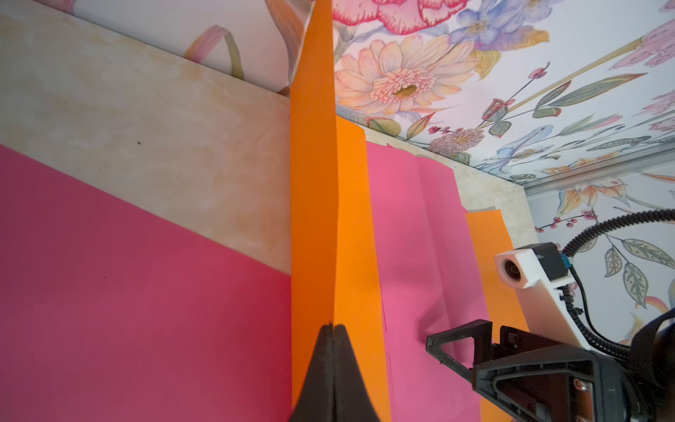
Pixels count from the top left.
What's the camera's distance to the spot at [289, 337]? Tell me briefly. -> It's roughly 18.0 cm from the lens.
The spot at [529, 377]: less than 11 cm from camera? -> No.
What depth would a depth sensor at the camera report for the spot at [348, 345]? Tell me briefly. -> Close to 8.0 cm.
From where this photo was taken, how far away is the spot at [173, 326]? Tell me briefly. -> Maybe 14.2 cm.
